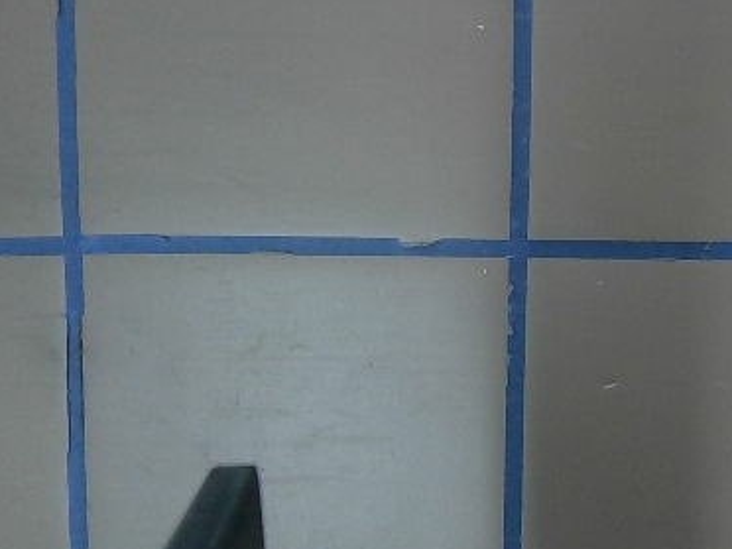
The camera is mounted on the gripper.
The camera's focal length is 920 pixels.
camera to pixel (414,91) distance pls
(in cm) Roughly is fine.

Approx. 48 cm

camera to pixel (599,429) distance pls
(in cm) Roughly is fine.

Approx. 49 cm

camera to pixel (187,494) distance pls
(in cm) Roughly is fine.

Approx. 52 cm

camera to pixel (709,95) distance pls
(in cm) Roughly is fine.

Approx. 46 cm

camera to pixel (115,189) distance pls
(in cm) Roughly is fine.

Approx. 51 cm

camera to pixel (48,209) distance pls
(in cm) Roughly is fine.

Approx. 51 cm

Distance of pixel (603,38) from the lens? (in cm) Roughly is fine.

Approx. 47 cm

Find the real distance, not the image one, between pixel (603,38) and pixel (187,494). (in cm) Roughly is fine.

Approx. 33 cm

